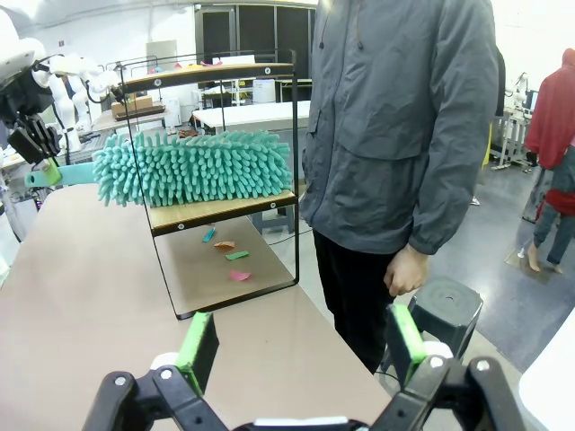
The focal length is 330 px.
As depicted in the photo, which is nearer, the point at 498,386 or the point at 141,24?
the point at 498,386

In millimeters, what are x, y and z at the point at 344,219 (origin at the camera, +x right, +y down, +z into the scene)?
(113, -9, 644)

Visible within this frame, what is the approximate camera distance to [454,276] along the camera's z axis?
1739 millimetres

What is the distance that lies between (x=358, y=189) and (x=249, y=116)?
1.514 m

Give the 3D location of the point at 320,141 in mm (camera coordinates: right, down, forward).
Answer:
(67, -175, 668)

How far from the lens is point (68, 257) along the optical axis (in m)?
0.601

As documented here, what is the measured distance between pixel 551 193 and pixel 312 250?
64.86 inches

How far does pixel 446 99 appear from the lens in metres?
0.427

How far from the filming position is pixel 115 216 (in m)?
0.759

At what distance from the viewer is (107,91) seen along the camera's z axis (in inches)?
81.00

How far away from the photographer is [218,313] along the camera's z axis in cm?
47.6

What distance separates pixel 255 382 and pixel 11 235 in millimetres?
939

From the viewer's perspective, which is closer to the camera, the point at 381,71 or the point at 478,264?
the point at 381,71

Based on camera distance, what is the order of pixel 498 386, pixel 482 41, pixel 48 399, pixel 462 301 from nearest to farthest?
1. pixel 498 386
2. pixel 48 399
3. pixel 482 41
4. pixel 462 301

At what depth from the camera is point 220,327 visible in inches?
17.74

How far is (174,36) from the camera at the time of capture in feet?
17.246

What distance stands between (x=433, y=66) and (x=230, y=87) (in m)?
5.492

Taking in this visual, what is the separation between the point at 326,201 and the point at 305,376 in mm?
388

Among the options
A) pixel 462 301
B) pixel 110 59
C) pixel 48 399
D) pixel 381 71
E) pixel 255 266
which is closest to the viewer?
pixel 48 399

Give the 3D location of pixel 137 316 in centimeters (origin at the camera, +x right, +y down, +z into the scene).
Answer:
(-24.1, 14.7, 46.3)

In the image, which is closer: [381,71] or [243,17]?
[381,71]

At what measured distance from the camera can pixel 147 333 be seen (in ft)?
1.420

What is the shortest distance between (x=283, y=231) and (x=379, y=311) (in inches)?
67.38
